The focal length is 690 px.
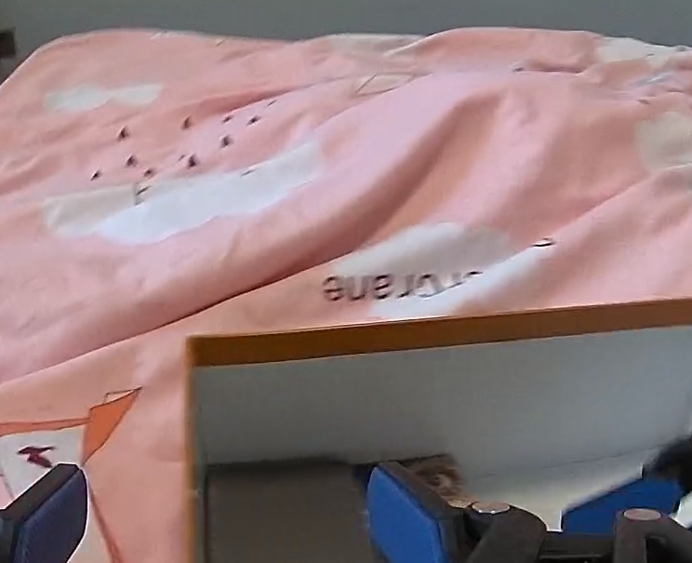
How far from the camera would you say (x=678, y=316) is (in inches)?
13.17

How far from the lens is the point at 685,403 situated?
0.38 meters

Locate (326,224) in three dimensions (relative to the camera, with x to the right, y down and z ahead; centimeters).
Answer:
(-1.3, -3.9, 48.0)

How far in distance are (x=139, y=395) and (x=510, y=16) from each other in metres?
1.84

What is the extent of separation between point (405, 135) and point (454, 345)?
0.878 ft

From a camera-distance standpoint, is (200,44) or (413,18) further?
(413,18)

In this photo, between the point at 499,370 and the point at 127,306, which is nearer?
the point at 499,370

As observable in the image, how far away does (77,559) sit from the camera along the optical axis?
278 millimetres

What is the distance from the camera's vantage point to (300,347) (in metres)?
0.30

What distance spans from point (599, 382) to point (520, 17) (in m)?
1.80

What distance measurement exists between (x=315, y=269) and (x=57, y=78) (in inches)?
21.55

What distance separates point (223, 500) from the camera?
316 mm

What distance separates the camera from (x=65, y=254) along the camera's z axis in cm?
43.7

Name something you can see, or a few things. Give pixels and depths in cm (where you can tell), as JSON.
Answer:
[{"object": "card box", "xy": [433, 472]}, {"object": "grey case", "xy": [280, 532], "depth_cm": 30.2}, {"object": "pink duvet", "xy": [225, 193], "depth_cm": 51.2}]

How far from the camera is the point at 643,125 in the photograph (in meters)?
0.62

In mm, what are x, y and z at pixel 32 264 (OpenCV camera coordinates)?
(-200, -12, 413)

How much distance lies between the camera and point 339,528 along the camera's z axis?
12.08 inches

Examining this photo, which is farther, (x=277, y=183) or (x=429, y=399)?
(x=277, y=183)
